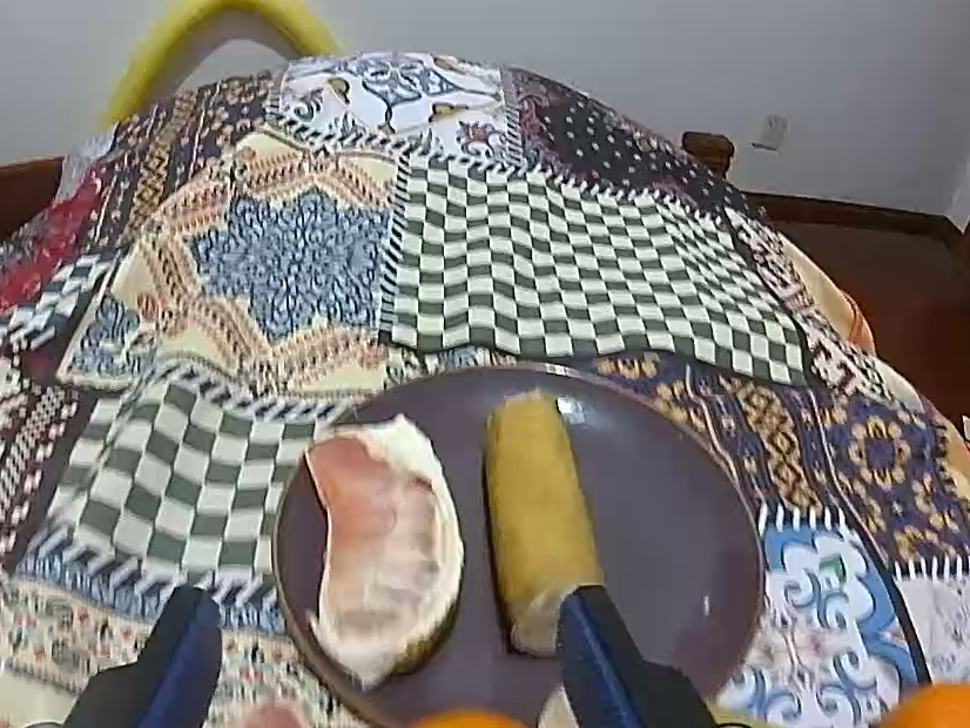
**Does the pomelo wedge measure less than 3.2 cm from side to side?**
no

**how far between the pomelo wedge near (391, 560) and the dark purple plate near (686, 531)
Roughly is fine. Use a full sentence.**
The distance from the pomelo wedge to the dark purple plate is 13 cm.

**Which has more distance from the camera: the dark purple plate or the patchwork cloth? Use a full sentence.**
Between the patchwork cloth and the dark purple plate, the greater distance from the camera belongs to the patchwork cloth.

**Need depth of the pomelo wedge from the camera. Roughly is fine. Use a full sentence.**
Judging by eye, the pomelo wedge is 25 cm from the camera.

